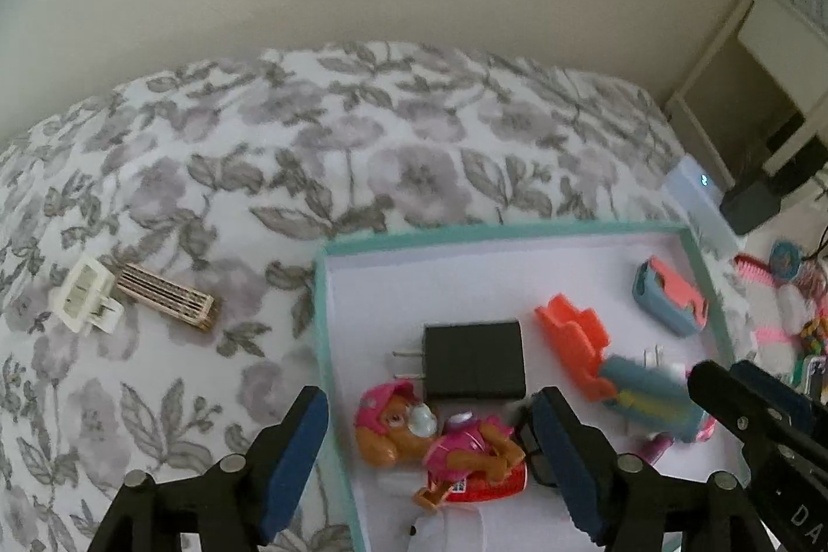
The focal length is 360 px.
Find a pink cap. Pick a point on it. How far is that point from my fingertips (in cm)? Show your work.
Where the fingertips would meet: pixel (427, 393), depth ≈ 13.1 cm
Pink cap: pixel (372, 403), depth ≈ 15.9 cm
Forward = object depth − fingertip depth = 15.9 − 13.1 = 2.8 cm
Right of the fingertips ≈ -2.5 cm
Down from the fingertips ≈ 1.3 cm
Distance = √(forward² + right² + down²) = √(2.8² + (-2.5)² + 1.3²) = 4.0 cm
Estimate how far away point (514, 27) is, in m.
0.334
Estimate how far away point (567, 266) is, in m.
0.239
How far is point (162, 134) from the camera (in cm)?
23.6
